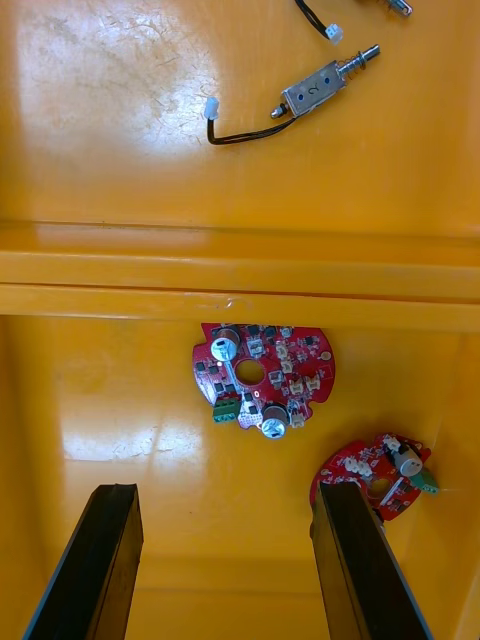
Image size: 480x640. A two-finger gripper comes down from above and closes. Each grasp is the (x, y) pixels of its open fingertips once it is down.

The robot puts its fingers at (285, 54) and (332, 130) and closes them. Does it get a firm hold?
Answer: Yes

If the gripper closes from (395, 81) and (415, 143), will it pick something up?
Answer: No

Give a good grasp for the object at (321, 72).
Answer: [[304, 53], [337, 119]]

